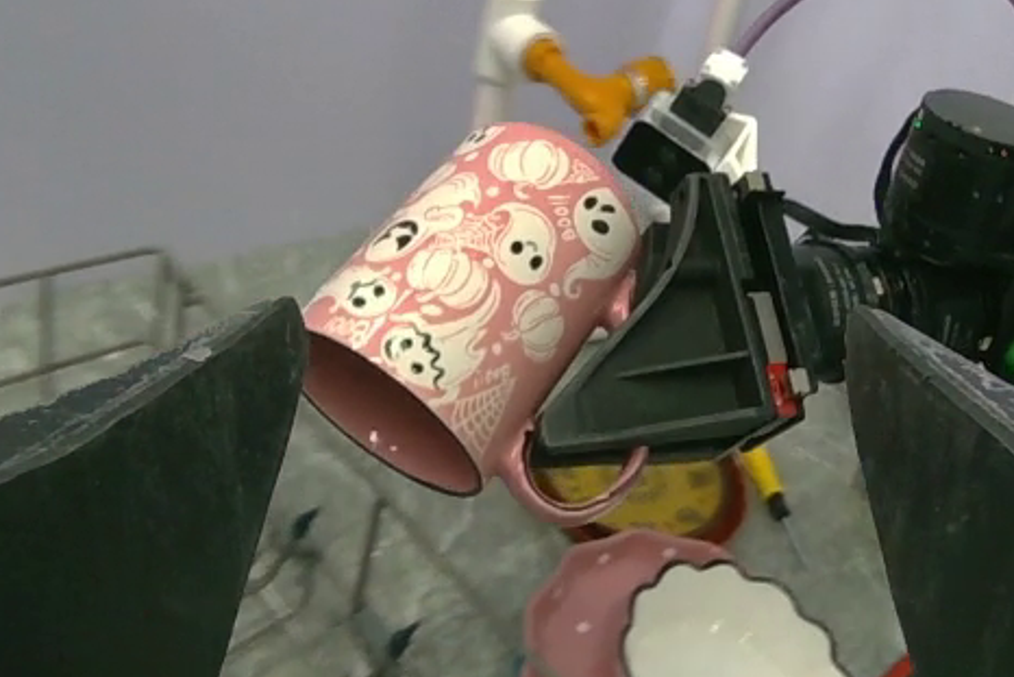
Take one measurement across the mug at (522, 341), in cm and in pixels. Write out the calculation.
True size ≈ 12.1 cm
Edge pixels: (398, 469), (637, 224)
Apparent size = √((637 − 398)² + (469 − 224)²) = 342 px
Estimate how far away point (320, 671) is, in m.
0.52
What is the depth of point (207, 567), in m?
0.12
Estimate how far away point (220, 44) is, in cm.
72.8
